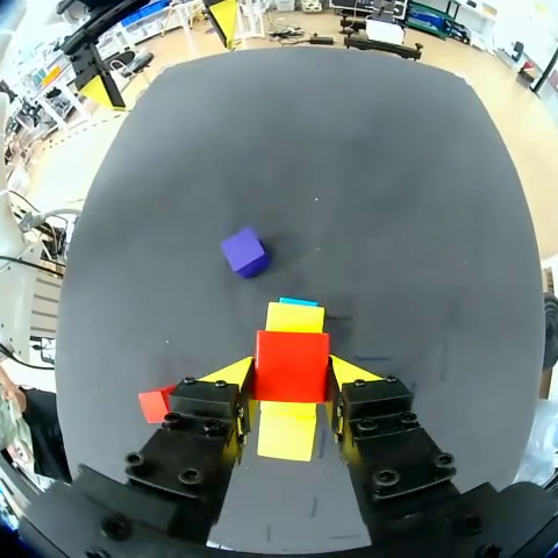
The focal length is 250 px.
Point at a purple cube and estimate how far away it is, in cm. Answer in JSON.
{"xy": [243, 250], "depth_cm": 20.2}
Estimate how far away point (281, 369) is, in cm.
9.4
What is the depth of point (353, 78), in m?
0.297
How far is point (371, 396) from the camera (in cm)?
7.1
